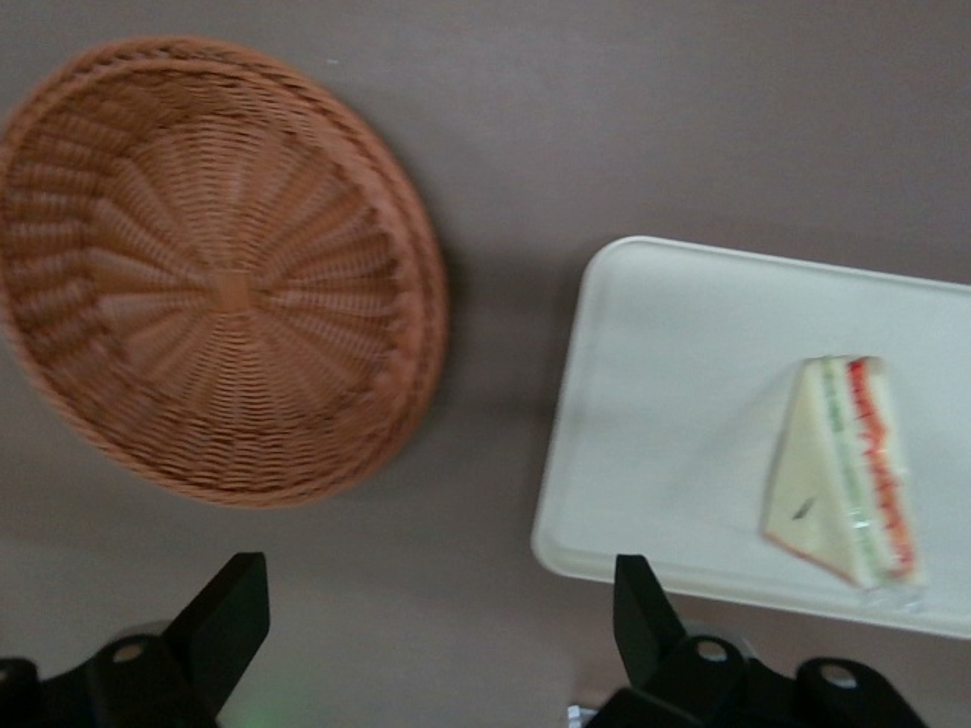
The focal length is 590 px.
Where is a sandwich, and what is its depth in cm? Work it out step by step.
Pixel: (841, 470)
Opposite edges: (815, 360), (845, 579)
Apparent size = √((845 − 815)² + (579 − 360)²) = 221 px
True size ≈ 14.1 cm
Depth = focal length × true size / apparent size = 590 × 14.1 / 221 = 37.6 cm
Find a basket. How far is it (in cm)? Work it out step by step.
Pixel: (213, 272)
Opposite edges: (224, 44), (224, 502)
Apparent size = 502 − 44 = 458 px
True size ≈ 28.7 cm
Depth = focal length × true size / apparent size = 590 × 28.7 / 458 = 37.0 cm
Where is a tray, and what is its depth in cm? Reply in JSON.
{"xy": [668, 381], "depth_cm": 41.2}
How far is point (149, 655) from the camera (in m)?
0.102
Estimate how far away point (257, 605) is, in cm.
14.2
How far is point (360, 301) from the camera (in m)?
0.395
